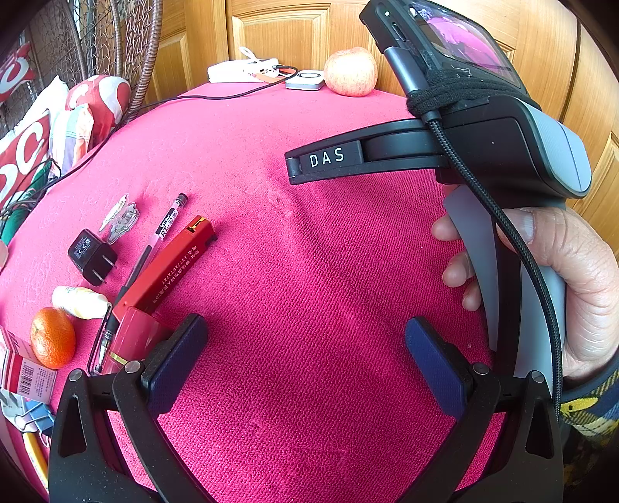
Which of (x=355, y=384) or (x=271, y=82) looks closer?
(x=355, y=384)

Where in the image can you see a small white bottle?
(79,302)

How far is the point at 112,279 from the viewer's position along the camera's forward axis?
4.88 inches

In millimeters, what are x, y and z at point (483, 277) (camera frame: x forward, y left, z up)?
(88, -82, -11)

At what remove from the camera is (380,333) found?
4.32 inches

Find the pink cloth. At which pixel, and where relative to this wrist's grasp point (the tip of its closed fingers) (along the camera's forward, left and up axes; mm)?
(310, 271), offset (0, -2, 25)

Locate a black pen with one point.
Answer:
(155, 248)

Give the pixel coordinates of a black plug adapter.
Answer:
(91, 257)

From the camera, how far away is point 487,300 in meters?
0.088

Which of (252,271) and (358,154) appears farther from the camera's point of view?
(252,271)

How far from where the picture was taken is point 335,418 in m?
0.087

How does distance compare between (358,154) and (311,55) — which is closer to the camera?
(358,154)

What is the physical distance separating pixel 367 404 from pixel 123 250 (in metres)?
0.184

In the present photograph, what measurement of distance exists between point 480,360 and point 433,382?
0.156ft

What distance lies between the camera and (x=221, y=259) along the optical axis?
0.136 metres

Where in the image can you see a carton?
(23, 372)

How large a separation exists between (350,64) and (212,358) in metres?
0.368

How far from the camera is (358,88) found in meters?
0.282

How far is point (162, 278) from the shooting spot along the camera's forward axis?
11.3 cm

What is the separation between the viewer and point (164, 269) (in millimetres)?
113

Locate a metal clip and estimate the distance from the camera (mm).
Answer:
(120, 219), 145 mm

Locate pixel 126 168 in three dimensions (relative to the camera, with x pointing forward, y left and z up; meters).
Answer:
(0.204, 0.207, 0.097)

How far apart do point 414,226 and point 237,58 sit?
0.553m
